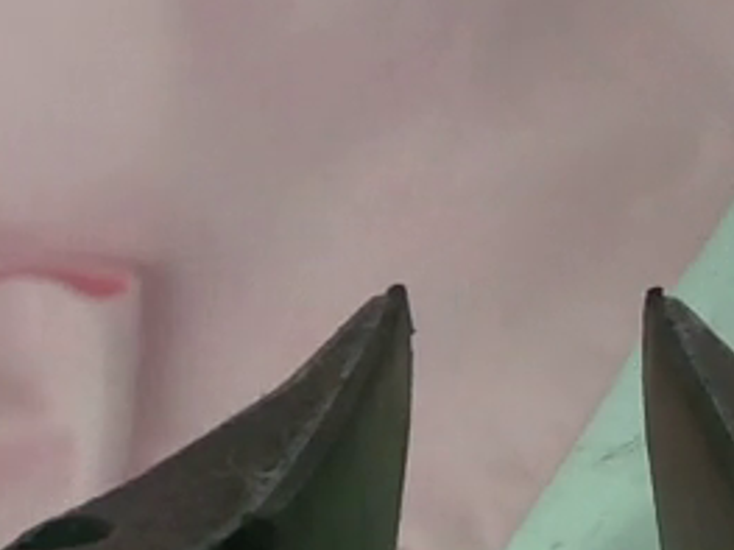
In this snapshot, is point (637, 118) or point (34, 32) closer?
point (34, 32)

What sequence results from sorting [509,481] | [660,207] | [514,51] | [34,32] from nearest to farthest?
1. [34,32]
2. [514,51]
3. [660,207]
4. [509,481]

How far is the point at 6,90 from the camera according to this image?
21.6 centimetres

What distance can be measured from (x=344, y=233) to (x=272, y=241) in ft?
0.051

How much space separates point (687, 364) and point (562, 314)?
153 millimetres

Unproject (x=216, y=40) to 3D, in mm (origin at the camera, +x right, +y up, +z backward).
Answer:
(-29, 46, -219)

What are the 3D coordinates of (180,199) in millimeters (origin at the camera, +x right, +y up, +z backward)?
(-38, 16, -232)

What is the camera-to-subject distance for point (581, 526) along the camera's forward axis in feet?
0.974

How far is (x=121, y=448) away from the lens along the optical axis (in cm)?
25.5

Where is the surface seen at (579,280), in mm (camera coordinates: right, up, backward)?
(52, -1, -262)

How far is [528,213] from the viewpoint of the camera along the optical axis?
251 millimetres

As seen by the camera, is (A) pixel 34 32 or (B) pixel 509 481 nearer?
(A) pixel 34 32

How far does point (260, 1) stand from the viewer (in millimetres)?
217

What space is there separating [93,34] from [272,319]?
2.86 inches

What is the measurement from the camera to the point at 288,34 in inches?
8.71

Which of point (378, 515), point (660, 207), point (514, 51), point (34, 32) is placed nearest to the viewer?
point (378, 515)

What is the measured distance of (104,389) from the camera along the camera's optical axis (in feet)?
0.813

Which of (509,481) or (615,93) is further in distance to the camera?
(509,481)

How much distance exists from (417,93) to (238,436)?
0.143 meters

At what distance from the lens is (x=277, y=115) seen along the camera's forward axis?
229 mm

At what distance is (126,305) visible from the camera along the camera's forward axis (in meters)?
0.240

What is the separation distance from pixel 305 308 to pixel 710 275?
4.03 inches

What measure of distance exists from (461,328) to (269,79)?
0.076m
